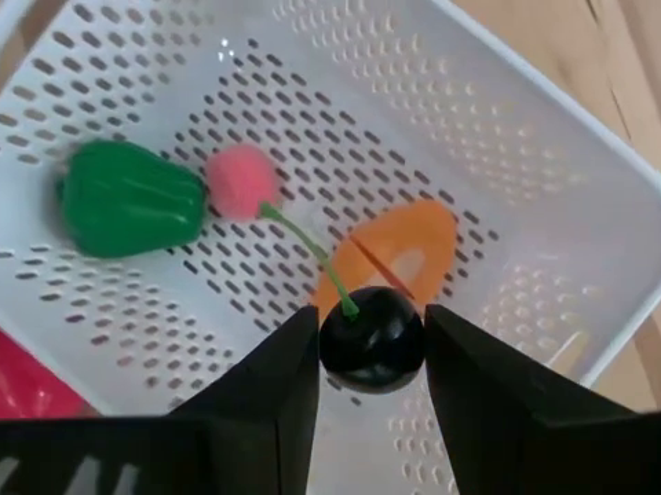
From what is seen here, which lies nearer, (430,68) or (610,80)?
(430,68)

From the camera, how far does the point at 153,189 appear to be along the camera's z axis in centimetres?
17.5

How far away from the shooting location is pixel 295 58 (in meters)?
0.20

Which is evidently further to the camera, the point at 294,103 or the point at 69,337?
the point at 294,103

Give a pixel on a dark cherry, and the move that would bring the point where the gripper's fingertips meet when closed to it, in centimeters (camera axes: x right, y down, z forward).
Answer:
(371,341), offset (-0.3, 0.2, -0.9)

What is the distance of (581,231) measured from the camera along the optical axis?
0.16 metres

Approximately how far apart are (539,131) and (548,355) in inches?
2.75

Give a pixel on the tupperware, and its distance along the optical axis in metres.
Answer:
(547, 206), 0.169 metres

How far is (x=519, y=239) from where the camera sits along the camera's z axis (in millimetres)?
201

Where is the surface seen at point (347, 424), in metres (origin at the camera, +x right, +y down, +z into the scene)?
(0.008, 0.084, 0.210)

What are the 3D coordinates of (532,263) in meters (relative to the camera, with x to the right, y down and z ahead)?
(0.088, 0.007, 0.194)

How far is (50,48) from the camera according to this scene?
0.14m

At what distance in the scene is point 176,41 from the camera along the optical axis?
18.8cm

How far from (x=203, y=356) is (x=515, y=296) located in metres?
0.13

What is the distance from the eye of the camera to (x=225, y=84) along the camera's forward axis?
0.21m

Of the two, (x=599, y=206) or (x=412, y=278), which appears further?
(x=412, y=278)

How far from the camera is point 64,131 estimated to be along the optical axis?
170mm

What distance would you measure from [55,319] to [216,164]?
0.08 m

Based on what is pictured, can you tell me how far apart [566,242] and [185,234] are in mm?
153
